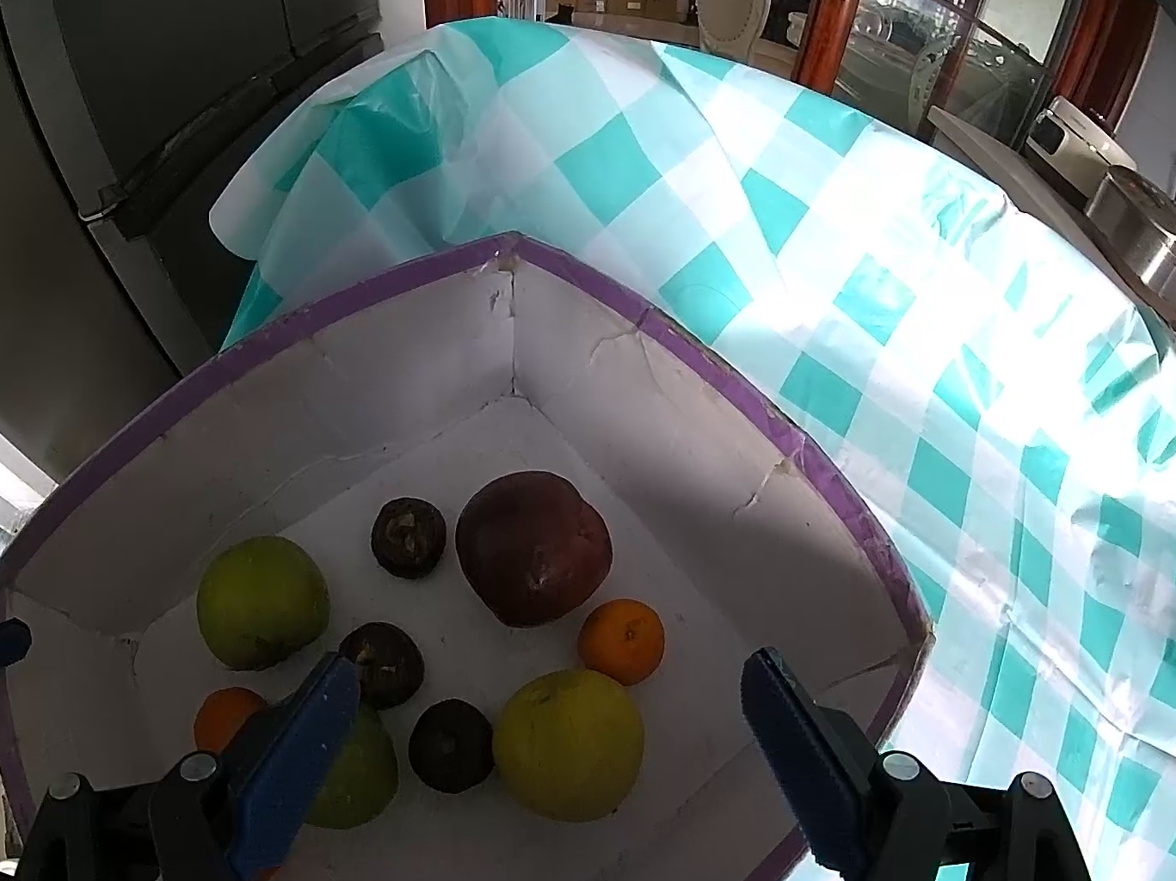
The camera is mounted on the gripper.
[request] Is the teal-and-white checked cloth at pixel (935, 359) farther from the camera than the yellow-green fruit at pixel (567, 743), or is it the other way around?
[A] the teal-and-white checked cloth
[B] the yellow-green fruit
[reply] A
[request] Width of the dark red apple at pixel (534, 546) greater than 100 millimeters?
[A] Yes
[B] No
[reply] B
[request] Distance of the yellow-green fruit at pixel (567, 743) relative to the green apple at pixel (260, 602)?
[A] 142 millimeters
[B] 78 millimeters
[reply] A
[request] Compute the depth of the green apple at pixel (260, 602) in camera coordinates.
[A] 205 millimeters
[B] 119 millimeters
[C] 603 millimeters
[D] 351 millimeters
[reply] A
